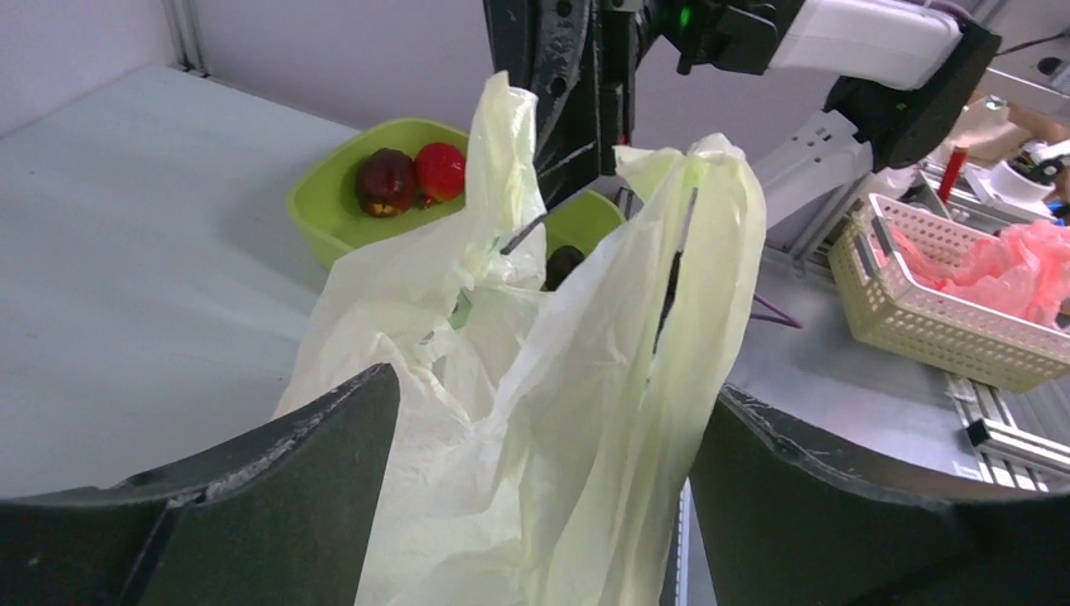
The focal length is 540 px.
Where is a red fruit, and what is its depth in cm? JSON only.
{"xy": [439, 171], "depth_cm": 69.5}
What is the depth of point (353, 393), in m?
0.11
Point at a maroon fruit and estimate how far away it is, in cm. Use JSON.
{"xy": [385, 181], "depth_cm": 65.5}
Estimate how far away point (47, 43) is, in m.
0.66
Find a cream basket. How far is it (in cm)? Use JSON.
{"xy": [934, 303], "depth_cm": 67.2}
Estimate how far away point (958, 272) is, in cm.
77.9
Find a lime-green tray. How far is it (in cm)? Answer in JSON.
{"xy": [328, 208], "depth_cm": 64.7}
